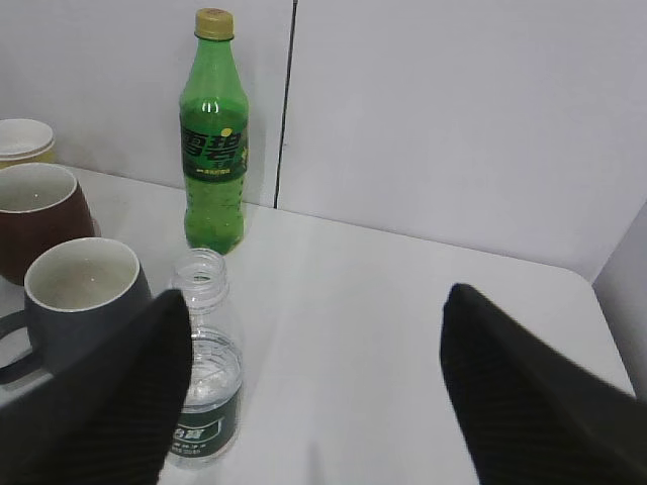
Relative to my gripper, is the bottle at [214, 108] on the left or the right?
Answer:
Left
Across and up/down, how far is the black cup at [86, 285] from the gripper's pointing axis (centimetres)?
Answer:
Left: 18.4 centimetres, down: 13.7 centimetres
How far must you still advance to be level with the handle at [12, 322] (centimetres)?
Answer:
24.3 centimetres
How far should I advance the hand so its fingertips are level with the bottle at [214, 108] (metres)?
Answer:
0.342 metres
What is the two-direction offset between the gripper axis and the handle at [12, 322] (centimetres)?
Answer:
Left: 24.6 centimetres, down: 16.8 centimetres
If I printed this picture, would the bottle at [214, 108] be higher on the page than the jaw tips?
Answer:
Yes
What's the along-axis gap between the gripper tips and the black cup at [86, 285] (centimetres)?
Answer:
25.0 centimetres
